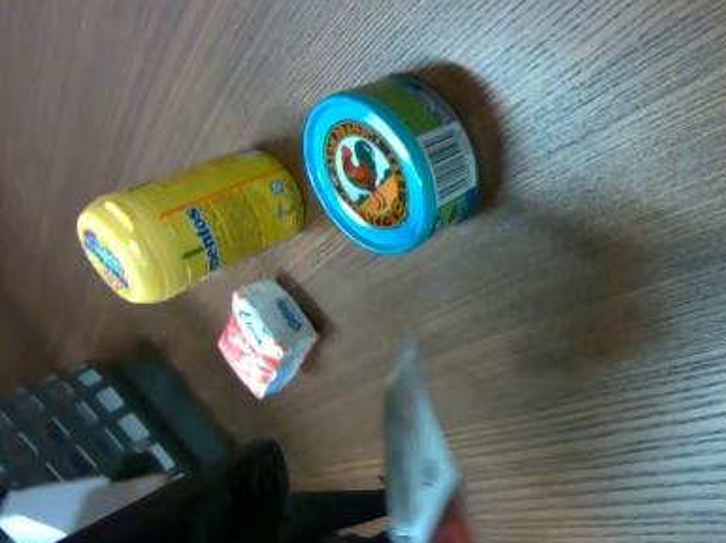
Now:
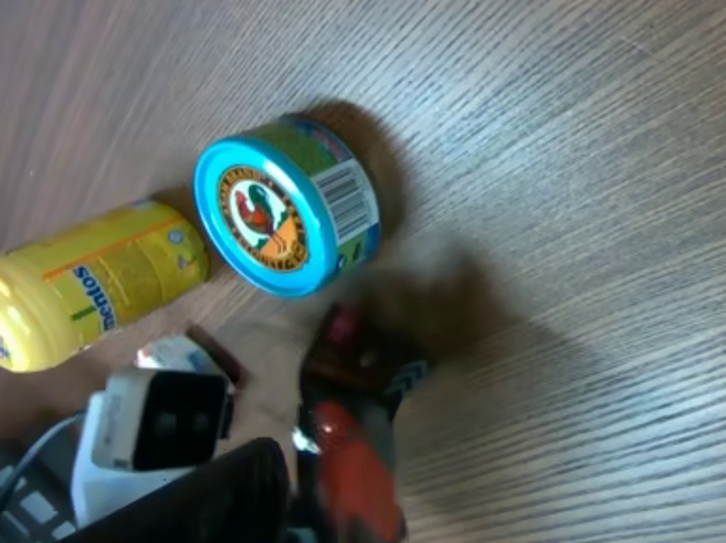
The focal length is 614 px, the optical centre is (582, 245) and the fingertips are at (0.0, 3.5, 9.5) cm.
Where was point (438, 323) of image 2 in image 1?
[523, 292]
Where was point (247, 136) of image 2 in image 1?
[358, 93]
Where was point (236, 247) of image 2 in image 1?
[337, 201]
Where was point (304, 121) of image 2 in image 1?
[412, 81]
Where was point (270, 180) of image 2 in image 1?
[377, 137]
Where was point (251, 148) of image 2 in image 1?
[362, 104]
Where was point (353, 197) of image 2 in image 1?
[455, 159]
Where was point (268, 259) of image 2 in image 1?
[367, 214]
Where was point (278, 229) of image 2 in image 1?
[380, 186]
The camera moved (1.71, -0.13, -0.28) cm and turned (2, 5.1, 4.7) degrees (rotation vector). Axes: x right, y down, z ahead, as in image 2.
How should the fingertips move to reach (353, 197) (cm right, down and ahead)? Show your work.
Match in image 1: (455, 159)
Lens distortion: small
Without the rotation = (455, 159) rotated by (-2, -5.1, -4.7) degrees = (392, 192)
Disparity in x = 392 − 353 = 39 px
Pixels from centre = 392 − 582 = -190 px
Depth = (focal length × move right − pixels from centre × move ahead) / disparity = (614 × 1.71 − (-190) × (-0.28)) / 39 = (1049.94 − 53.2) / 39 = 996.74 / 39 = 25.6 cm
Right of the camera = (x − centre x) × depth / focal length = (353 − 582) × 25.6 / 614 = -9.5 cm
Down from the camera = (y − centre y) × depth / focal length = (197 − 245) × 25.6 / 614 = -2.0 cm
From the fingertips = (right, down, depth) − fingertips = (-9.5, -2.0, 25.6) − (0.0, 3.5, 9.5) = (-9.5, -5.5, 16.1) cm
Would closing now pinch that exact spot? no
